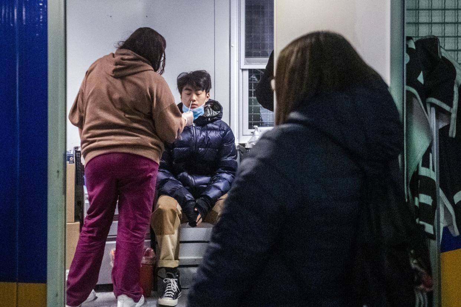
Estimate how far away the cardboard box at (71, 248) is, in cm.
288.7
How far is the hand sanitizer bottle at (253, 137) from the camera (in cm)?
336.3
